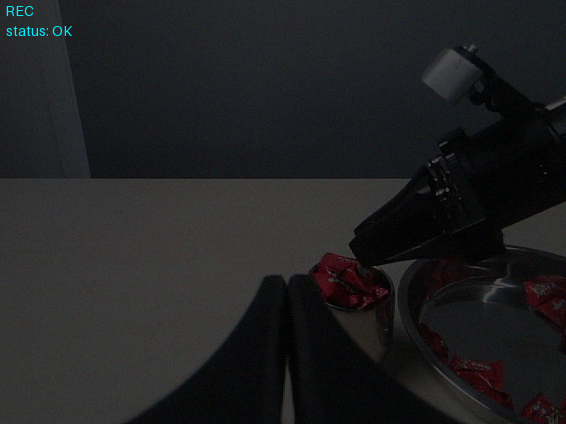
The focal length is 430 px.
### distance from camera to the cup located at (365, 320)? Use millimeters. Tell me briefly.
Estimated at 337 mm.

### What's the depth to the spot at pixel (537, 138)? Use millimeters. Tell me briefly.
277 mm from the camera.

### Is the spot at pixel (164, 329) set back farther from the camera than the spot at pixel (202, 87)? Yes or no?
no

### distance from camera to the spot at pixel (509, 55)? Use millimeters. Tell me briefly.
875 mm from the camera.

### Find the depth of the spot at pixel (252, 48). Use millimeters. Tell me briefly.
836 mm or so.

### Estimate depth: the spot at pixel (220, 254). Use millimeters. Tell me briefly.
524 mm, roughly.

